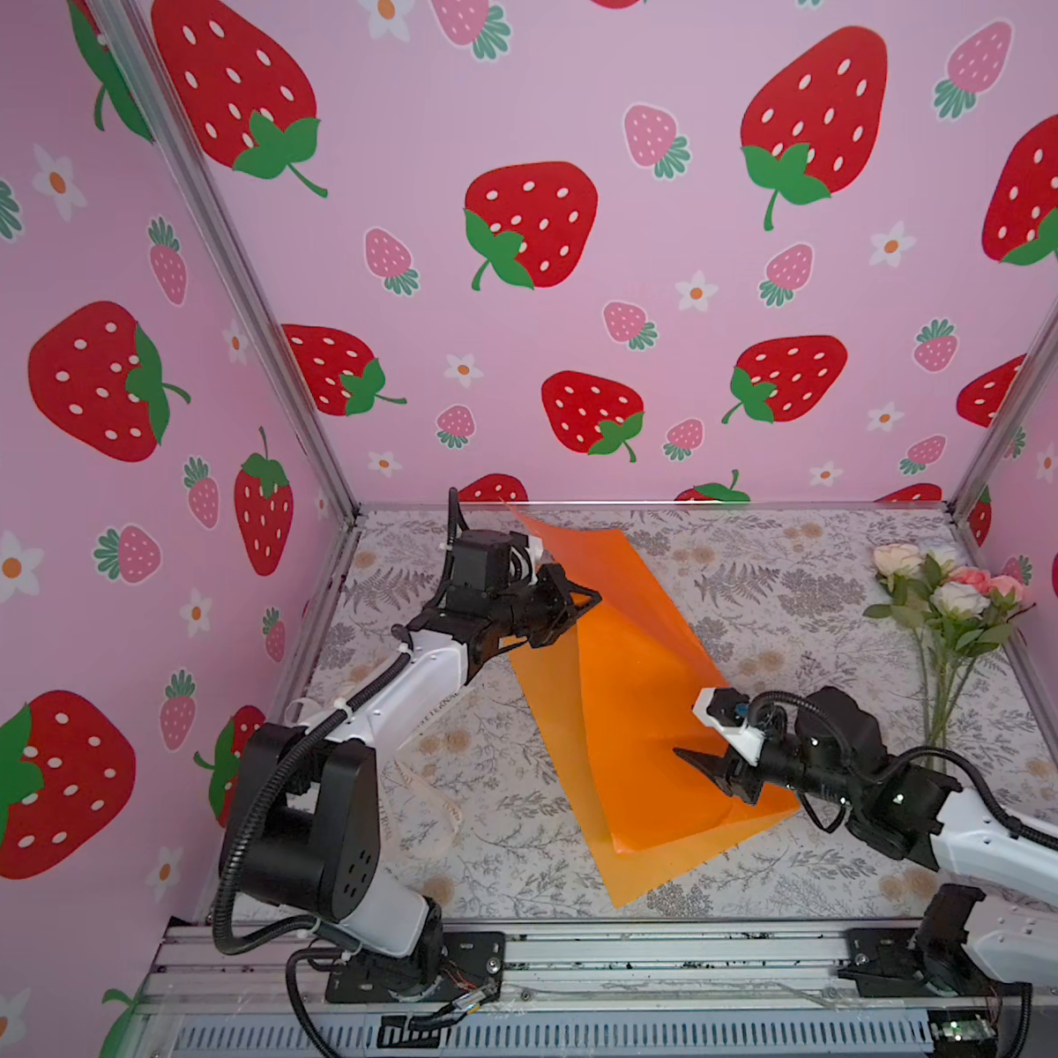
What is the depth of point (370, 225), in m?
0.885
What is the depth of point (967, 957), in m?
0.634
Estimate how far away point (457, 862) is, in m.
0.833
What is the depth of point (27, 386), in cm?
60.2
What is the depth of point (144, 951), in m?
0.763
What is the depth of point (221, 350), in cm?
90.9
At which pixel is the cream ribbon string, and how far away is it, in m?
(459, 813), 0.861 m
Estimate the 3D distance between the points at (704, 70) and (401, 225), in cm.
43.8
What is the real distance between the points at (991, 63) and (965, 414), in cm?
53.0
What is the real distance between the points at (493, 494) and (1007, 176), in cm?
93.5
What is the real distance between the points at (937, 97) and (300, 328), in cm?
92.6
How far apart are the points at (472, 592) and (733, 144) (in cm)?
64.9
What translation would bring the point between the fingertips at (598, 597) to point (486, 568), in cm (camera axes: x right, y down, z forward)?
-11.6, -3.9, -17.1
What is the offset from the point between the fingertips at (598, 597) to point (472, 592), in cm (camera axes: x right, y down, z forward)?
-13.1, -1.2, -17.1
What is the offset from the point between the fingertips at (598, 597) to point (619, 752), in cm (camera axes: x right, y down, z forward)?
2.9, 22.4, 4.7
